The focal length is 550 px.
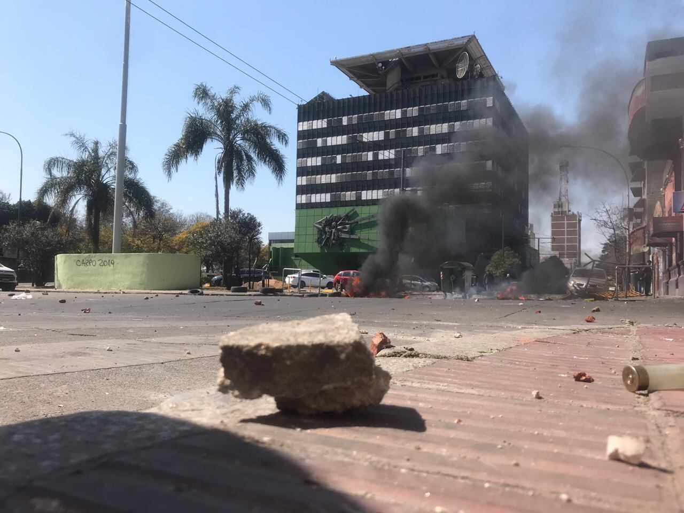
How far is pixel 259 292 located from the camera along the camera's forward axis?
23.7m

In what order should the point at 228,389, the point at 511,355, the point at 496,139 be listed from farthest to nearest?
the point at 496,139, the point at 511,355, the point at 228,389

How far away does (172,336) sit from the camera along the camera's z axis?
695 cm

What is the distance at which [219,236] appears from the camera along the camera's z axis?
2873 centimetres

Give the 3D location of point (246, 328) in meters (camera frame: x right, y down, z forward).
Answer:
(-0.42, 0.32, 2.41)

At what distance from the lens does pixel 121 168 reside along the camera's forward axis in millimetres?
24750

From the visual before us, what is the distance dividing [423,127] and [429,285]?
2645 cm

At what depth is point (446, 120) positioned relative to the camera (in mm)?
47875

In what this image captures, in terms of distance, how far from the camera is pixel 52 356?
4.98 metres

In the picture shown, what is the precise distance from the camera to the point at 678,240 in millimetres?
23812

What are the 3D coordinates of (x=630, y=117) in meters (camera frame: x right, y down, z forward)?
(13.31, -6.43, 25.27)

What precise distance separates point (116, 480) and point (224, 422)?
675 millimetres

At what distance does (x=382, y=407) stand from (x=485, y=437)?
568mm

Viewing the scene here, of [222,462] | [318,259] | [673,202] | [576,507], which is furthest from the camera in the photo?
[318,259]

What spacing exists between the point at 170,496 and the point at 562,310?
1305 centimetres

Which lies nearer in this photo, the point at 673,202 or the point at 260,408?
the point at 260,408

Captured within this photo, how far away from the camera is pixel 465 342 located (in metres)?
5.62

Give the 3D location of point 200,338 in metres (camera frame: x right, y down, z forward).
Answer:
(-1.74, 1.01, 6.73)

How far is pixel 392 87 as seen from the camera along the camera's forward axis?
61594 mm

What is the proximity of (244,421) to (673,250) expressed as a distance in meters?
28.4

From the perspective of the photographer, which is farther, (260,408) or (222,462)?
(260,408)

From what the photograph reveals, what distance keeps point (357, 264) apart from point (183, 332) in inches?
1996

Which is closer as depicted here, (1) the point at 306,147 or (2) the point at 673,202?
(2) the point at 673,202
